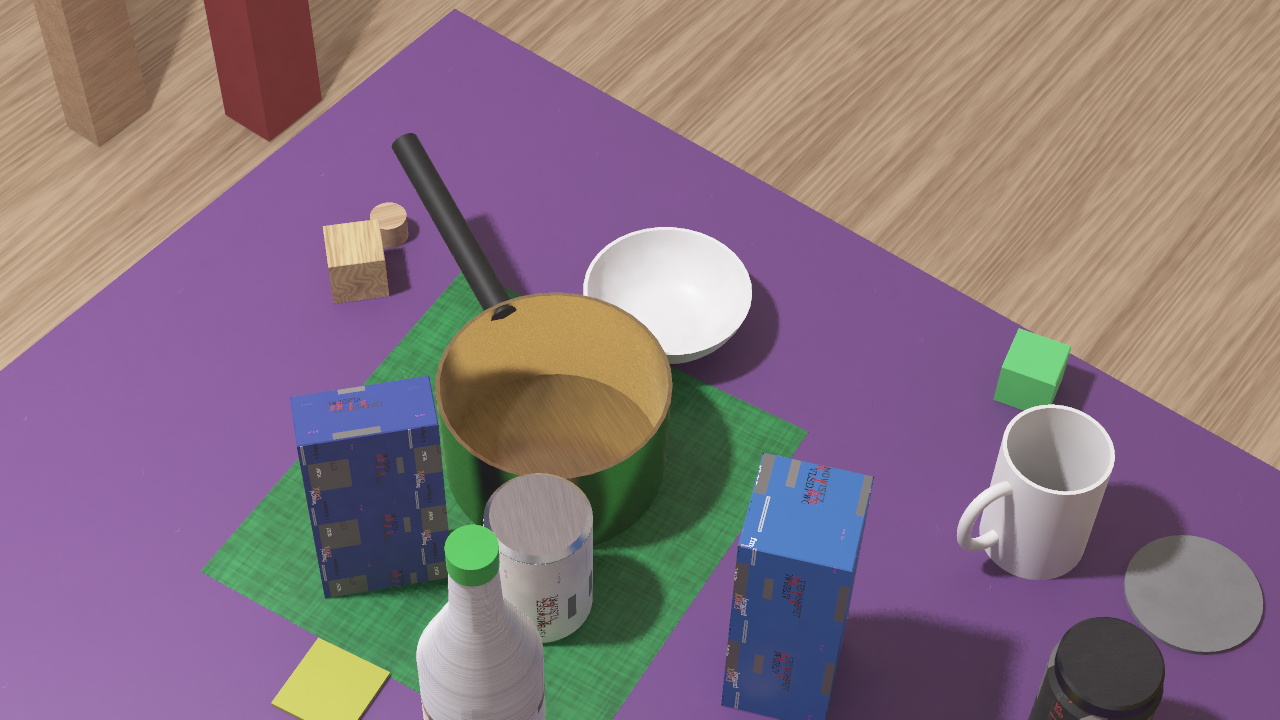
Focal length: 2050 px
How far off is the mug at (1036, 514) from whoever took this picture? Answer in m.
1.43
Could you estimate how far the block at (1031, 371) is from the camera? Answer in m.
1.55
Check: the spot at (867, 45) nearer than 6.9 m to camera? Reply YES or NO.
YES
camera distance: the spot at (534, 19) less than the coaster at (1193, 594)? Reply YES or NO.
NO
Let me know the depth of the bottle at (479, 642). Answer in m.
1.18
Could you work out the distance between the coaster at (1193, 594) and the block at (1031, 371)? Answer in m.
0.20
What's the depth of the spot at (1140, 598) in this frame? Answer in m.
1.47
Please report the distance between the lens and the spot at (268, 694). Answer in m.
1.42
